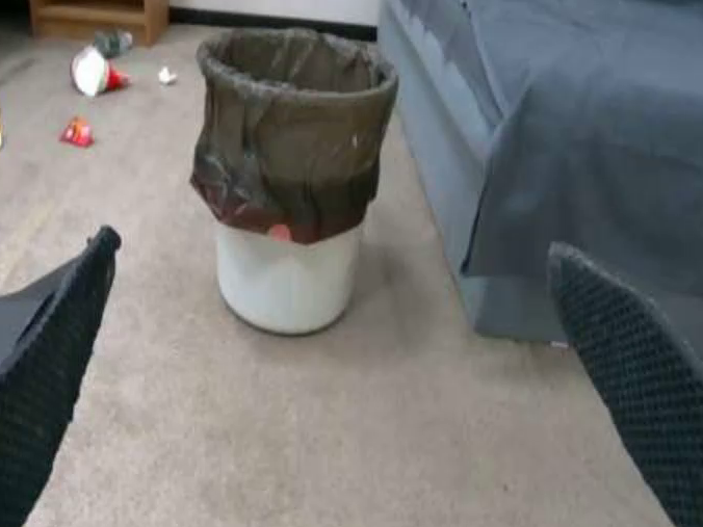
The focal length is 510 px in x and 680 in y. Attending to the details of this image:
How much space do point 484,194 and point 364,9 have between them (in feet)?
4.838

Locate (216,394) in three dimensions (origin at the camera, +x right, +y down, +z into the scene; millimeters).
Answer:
(-152, 111, 557)

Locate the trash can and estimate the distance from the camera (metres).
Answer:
[293,178], 0.565 metres

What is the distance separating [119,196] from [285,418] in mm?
526

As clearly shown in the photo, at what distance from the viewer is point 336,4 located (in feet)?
6.151

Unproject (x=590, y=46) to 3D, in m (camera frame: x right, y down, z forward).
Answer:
(0.299, -0.206, 0.668)

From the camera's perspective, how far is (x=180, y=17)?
182.0 centimetres

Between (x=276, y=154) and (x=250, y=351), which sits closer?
(x=276, y=154)

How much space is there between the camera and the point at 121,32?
4.932ft

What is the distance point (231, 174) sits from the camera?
0.569 m

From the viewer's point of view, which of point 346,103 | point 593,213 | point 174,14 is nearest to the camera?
point 346,103

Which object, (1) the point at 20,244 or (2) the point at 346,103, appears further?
(1) the point at 20,244

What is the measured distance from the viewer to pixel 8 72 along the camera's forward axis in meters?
1.253

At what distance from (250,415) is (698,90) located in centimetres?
55.8

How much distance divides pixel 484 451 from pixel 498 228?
18.5 cm

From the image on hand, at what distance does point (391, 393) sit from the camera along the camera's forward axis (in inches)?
23.60

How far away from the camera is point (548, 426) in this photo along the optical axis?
59.4 cm

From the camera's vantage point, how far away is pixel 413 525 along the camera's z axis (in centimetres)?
47.1
